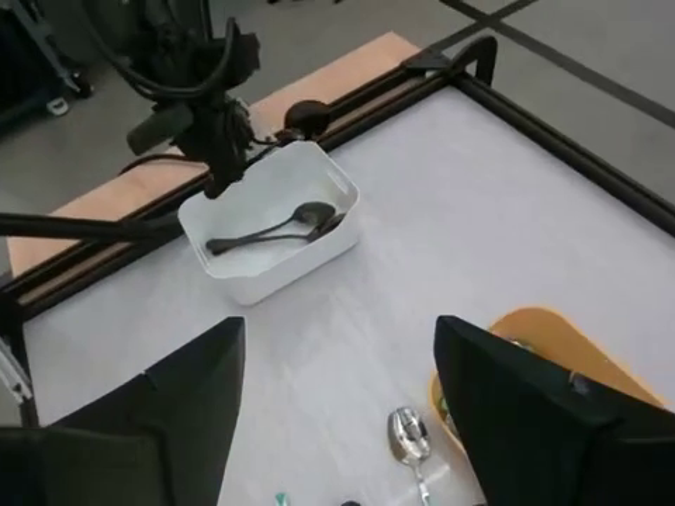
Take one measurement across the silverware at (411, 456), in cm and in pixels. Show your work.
Physical size ≈ 3.2 cm
Edges: (394, 456), (429, 456)
Size in the image = 429 - 394 = 35 px
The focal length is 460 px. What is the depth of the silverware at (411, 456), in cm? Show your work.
Depth = focal length · physical size / size in the image = 460 · 3.2 / 35 = 42.1 cm
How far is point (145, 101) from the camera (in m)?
2.288
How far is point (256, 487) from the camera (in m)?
0.440
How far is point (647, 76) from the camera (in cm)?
175.4
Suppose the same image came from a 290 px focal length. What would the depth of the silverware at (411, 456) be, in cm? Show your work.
Depth = focal length · physical size / size in the image = 290 · 3.2 / 35 = 26.5 cm
